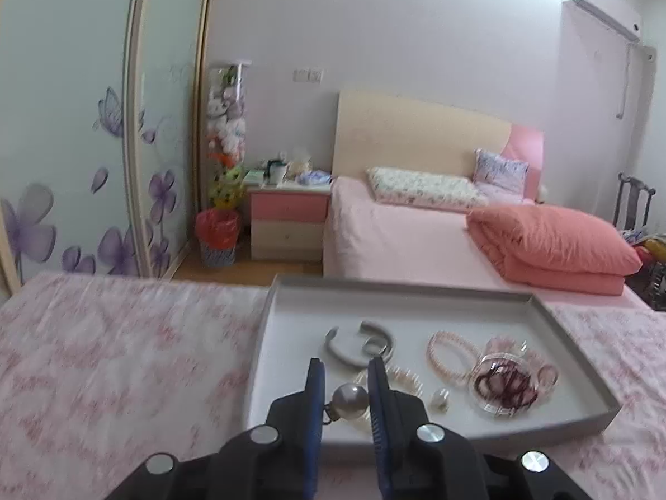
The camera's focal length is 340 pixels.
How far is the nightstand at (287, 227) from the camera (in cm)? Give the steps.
Physical span ≈ 45.5 cm
Opposite edges: (287, 260), (289, 183)
Apparent span = √((289 − 287)² + (260 − 183)²) = 77 px
Distance from the camera = focal length × physical span ÷ apparent span = 340 × 45.5 ÷ 77 = 200.9 cm
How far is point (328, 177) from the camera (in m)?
2.01
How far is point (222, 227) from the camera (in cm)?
178.7
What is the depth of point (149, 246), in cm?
145.5
